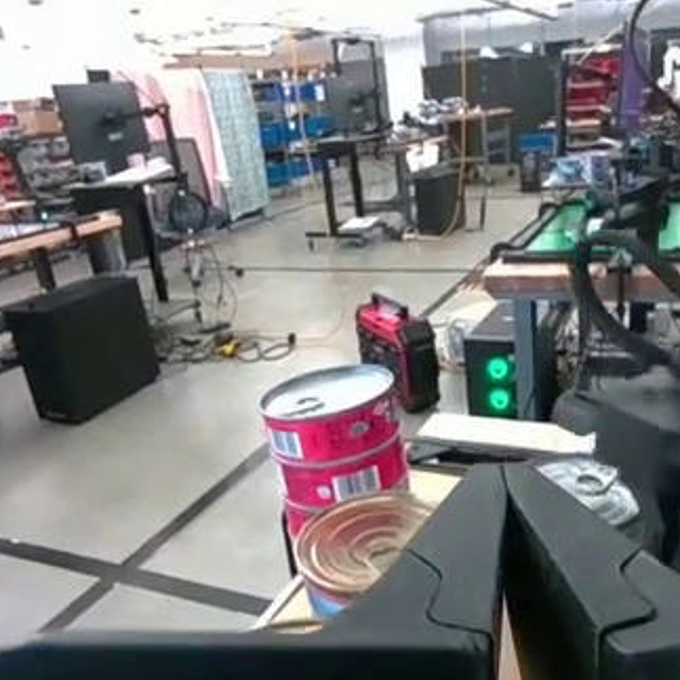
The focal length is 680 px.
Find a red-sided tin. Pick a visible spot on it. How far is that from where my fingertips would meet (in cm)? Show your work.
Where the fingertips would meet: at (507, 498), depth ≈ 11.0 cm
Red-sided tin: at (329, 411), depth ≈ 40.2 cm
Ahead = object depth - fingertip depth = 40.2 - 11.0 = 29.2 cm
Right of the fingertips ≈ -7.8 cm
Down from the fingertips ≈ 0.0 cm
Total distance = √(ahead² + right² + down²) = √(29.2² + (-7.8)² + 0.0²) = 30.2 cm
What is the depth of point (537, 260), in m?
1.953
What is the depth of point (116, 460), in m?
2.852
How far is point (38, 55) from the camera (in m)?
4.735
